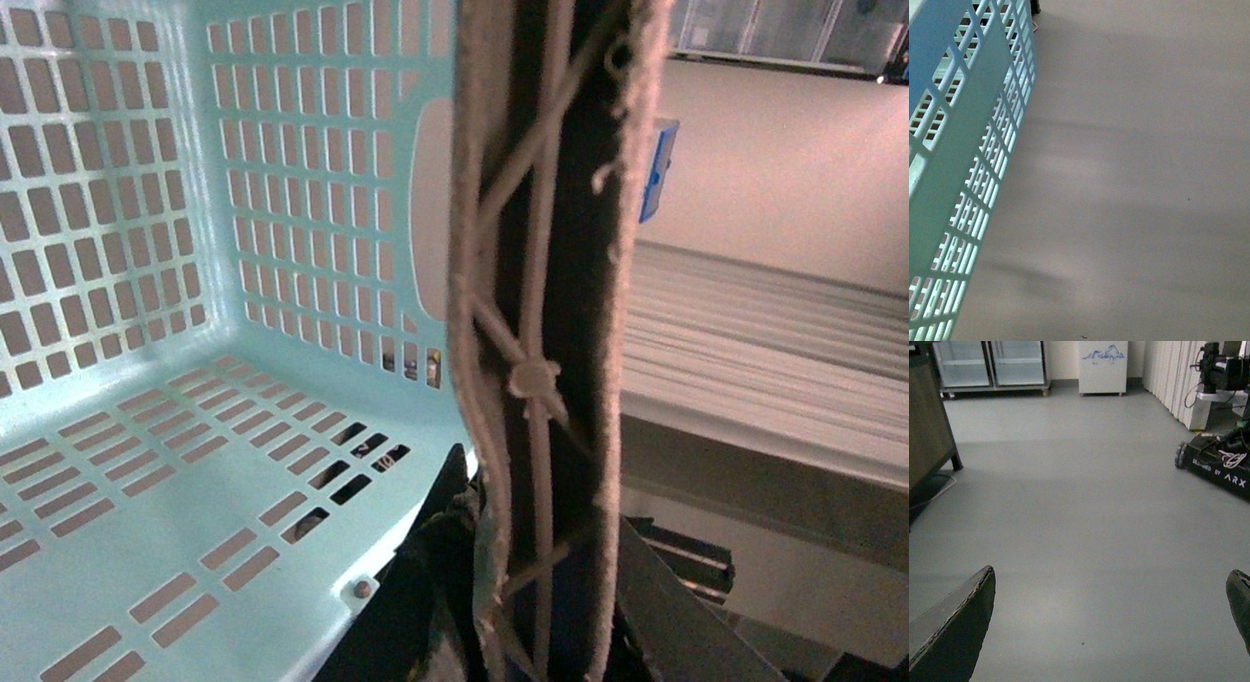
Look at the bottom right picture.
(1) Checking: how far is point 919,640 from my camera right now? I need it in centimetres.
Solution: 6.6 cm
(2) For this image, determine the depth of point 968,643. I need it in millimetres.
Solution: 82 mm
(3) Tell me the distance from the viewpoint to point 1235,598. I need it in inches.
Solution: 3.7 in
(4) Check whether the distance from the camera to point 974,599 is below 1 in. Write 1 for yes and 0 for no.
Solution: 0
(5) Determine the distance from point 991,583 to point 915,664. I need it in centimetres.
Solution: 3.5 cm
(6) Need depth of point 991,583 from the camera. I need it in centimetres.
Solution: 9.5 cm
